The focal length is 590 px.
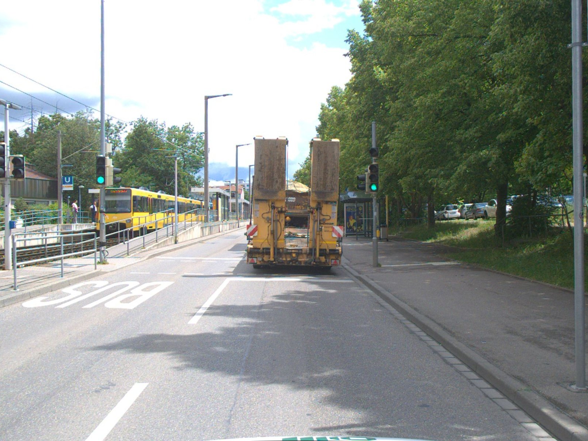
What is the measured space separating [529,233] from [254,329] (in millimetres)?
18473

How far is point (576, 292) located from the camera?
10.8m

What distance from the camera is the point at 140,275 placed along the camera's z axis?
1508 centimetres

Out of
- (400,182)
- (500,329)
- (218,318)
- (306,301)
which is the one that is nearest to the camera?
(500,329)

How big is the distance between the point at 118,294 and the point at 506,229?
18.1 meters

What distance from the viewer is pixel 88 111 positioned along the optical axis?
77871mm

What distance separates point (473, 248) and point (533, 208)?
14.7 ft

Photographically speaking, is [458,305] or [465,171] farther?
[465,171]

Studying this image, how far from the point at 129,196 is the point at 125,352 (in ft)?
126

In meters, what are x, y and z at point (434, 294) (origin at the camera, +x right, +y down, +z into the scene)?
(2.60, 1.31, 11.01)

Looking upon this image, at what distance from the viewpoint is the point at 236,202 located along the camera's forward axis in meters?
71.4

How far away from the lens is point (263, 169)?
15.1 metres

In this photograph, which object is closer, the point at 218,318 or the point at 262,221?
the point at 218,318

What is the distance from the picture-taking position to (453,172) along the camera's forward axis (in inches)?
695

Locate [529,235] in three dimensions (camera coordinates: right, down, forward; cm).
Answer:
(924, 57, 2324)

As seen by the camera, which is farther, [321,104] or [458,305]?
[321,104]

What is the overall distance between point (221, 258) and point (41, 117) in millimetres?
52818

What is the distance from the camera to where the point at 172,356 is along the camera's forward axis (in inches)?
259

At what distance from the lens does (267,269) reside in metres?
16.8

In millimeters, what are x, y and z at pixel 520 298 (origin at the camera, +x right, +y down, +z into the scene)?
(3894, 1281, 10172)

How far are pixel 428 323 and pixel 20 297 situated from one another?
6.96 meters

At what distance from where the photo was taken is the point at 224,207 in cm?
5538

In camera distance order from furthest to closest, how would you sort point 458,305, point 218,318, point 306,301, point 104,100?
point 104,100 > point 306,301 > point 458,305 > point 218,318
